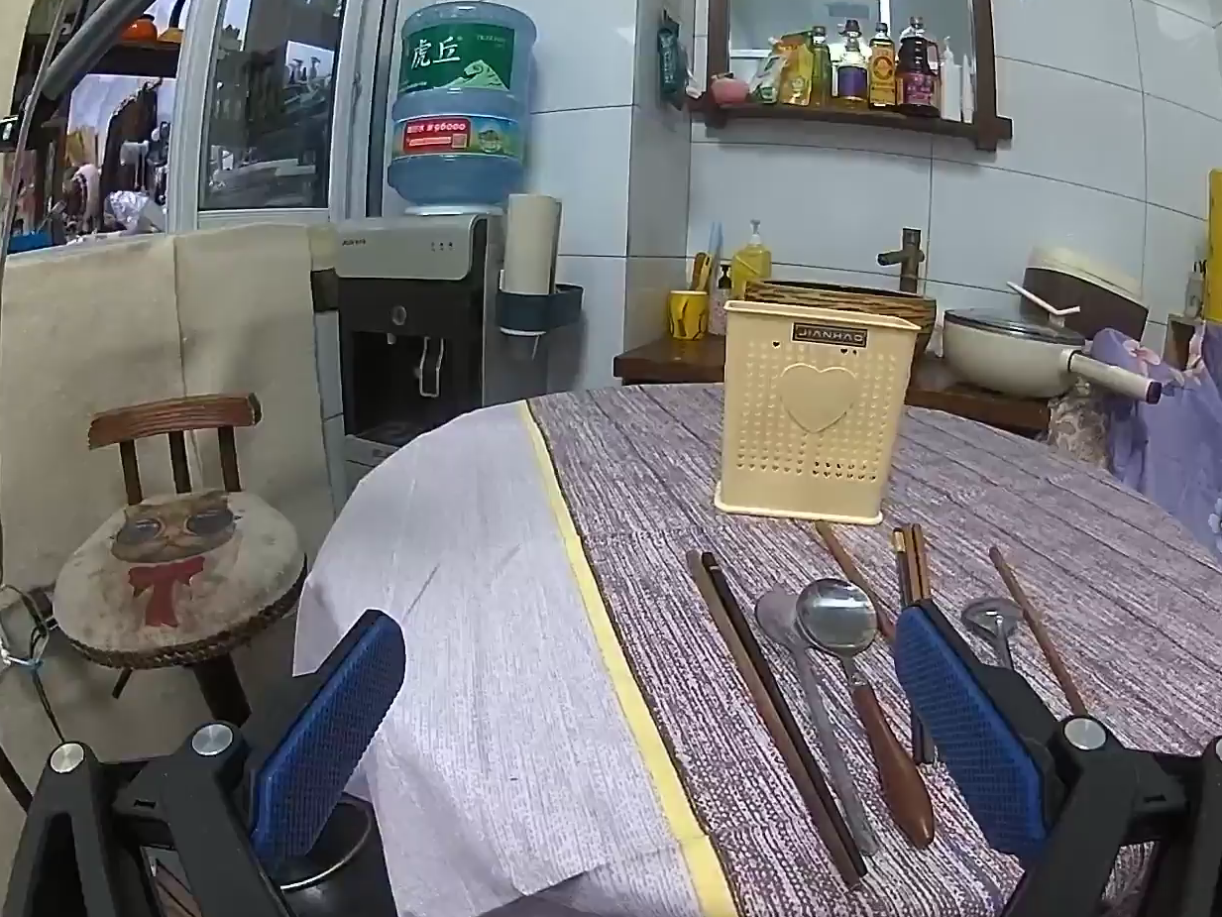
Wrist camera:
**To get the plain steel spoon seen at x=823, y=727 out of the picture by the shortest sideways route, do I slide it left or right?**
right

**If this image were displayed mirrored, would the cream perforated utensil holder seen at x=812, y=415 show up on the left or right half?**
left

